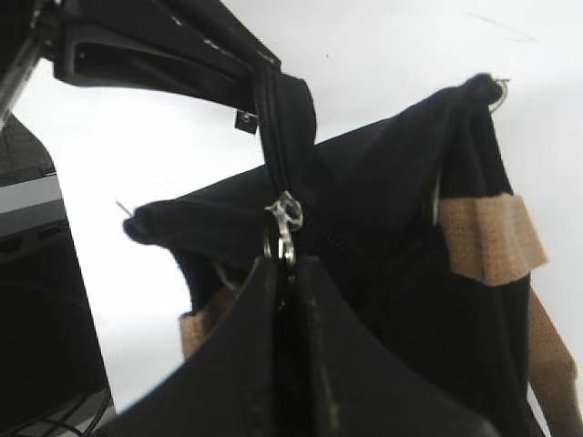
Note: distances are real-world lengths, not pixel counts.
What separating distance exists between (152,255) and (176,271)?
0.021 metres

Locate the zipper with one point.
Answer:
(285, 223)

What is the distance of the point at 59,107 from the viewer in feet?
1.096

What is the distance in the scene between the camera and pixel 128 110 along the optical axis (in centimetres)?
33.1

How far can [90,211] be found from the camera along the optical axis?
1.101 feet

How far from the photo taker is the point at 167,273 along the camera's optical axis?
0.333 m

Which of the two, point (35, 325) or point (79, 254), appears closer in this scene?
point (79, 254)

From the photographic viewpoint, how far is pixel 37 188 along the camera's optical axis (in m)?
0.761

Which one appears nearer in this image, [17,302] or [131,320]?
[131,320]

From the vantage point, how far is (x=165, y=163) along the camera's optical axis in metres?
0.331

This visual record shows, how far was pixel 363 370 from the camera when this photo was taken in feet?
0.230

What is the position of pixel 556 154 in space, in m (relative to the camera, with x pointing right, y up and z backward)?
(0.181, 0.033, -0.311)

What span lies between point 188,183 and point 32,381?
16.86 inches

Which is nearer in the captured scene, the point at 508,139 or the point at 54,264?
the point at 508,139

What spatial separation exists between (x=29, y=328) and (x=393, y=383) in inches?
24.71

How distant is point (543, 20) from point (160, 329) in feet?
1.144

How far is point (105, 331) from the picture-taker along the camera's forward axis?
0.337 metres

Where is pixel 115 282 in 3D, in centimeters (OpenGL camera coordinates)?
(-13.3, -6.0, -33.6)
